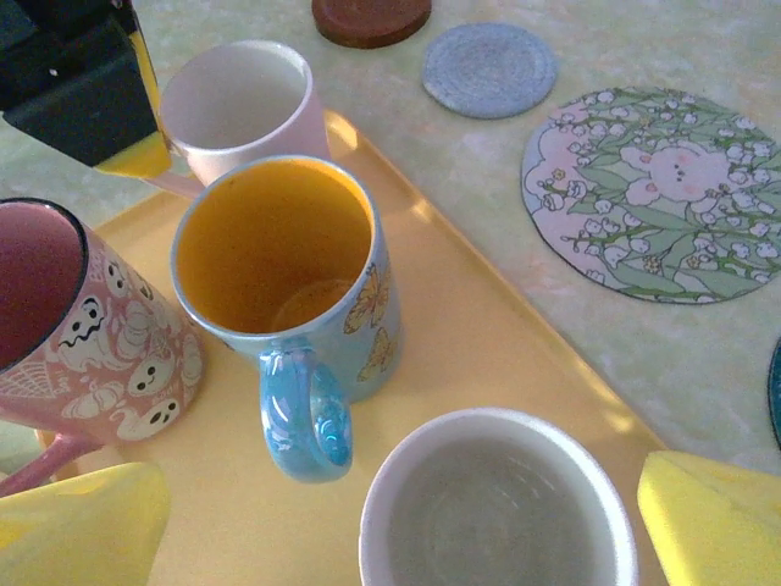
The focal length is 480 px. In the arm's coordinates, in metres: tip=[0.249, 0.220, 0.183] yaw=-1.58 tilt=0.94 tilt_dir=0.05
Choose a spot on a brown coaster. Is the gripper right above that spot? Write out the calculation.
Brown coaster: pixel (370, 18)
Going straight down, the gripper lands at: (429, 526)
Error right in the picture ≈ -0.031 m
Error up in the picture ≈ 0.396 m
Picture right, in the arm's axes = (cos(yaw), sin(yaw)) = (cos(-1.58), sin(-1.58)) = (-0.009, -1.000)
Picture up, in the arm's axes = (-sin(yaw), cos(yaw)) = (1.000, -0.009)
Move = error right × picture right + error up × picture up = -0.031 × (-0.009, -1.000) + 0.396 × (1.000, -0.009) = (0.396, 0.027) m
New position = tip + move = (0.249, 0.220) + (0.396, 0.027) = (0.645, 0.247) m
Length of the move = √(0.396² + 0.027²) = 0.397 m
Lined up (within 0.02 m)? 0.397 ≥ 0.02, so no
